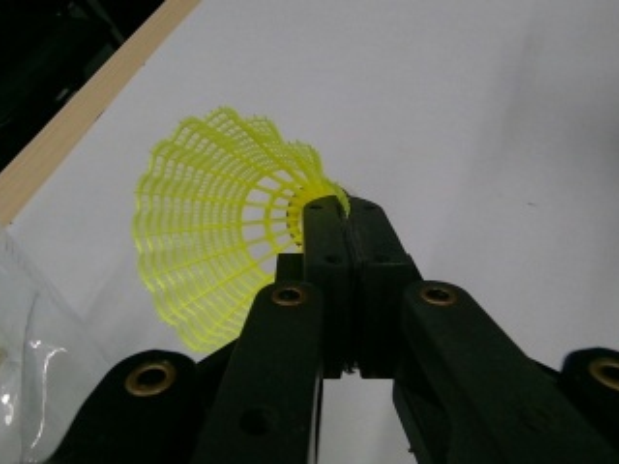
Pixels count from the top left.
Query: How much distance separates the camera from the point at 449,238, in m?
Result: 0.257m
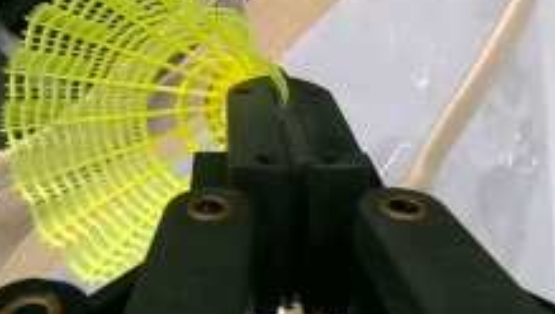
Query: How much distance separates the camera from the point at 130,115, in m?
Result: 0.161m
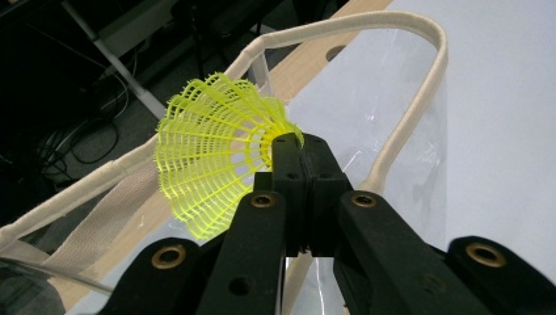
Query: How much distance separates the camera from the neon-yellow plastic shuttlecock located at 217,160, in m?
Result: 0.165m
